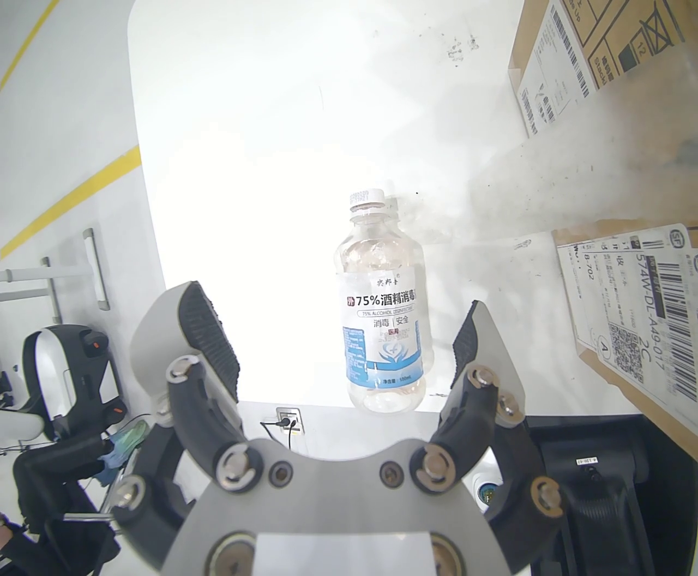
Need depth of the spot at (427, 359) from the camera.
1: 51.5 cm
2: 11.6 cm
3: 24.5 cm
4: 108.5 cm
3

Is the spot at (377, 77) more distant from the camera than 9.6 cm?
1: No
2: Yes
2

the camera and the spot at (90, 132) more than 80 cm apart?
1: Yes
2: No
1

